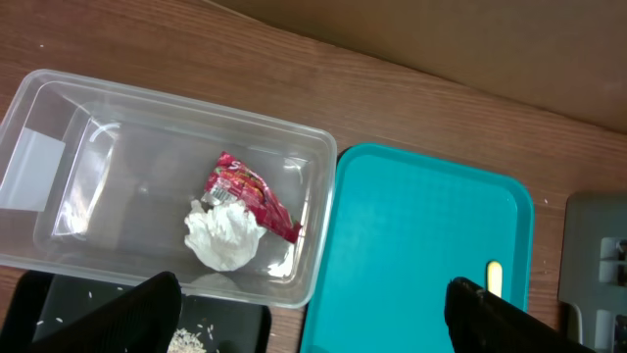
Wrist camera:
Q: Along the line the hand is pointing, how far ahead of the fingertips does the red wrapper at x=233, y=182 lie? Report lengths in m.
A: 0.29
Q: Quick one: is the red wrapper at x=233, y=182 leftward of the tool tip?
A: Yes
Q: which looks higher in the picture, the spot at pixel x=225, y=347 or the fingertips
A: The fingertips
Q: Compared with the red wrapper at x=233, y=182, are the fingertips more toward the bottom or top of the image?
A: Bottom
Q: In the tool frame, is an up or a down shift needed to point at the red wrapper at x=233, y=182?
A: down
